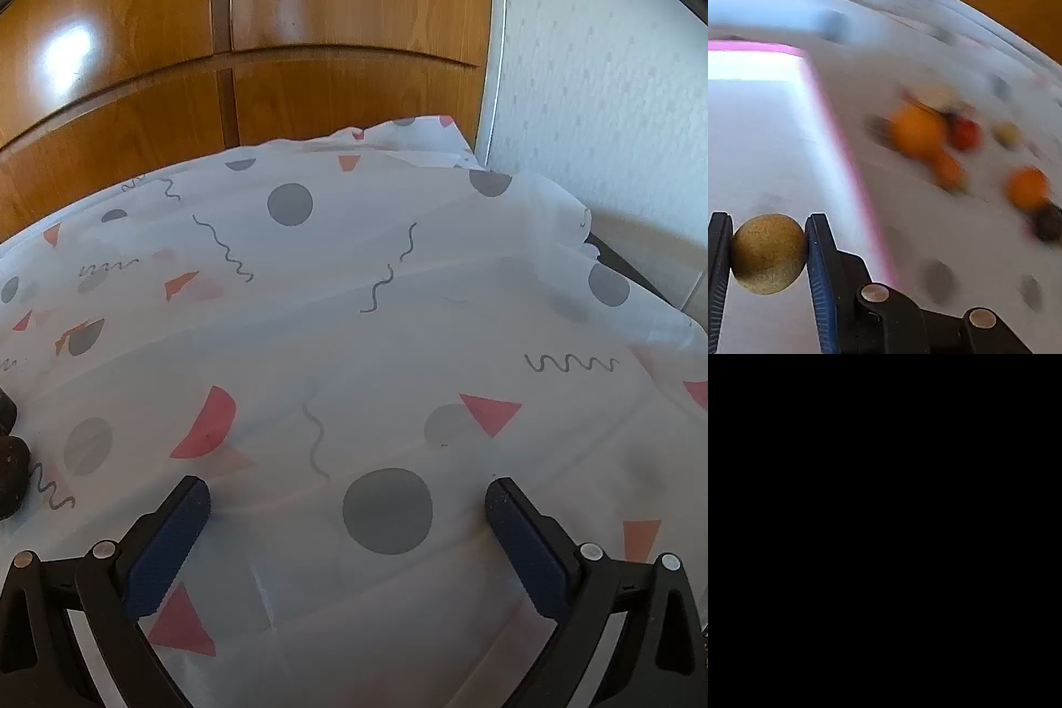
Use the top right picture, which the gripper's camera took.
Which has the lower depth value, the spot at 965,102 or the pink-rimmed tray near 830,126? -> the pink-rimmed tray near 830,126
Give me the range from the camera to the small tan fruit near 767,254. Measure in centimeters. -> about 10.1 cm
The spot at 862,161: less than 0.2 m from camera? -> nope
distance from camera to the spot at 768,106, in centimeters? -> about 23.1 cm
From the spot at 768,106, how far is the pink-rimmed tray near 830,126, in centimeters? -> about 5.1 cm
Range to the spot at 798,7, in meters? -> about 0.289 m
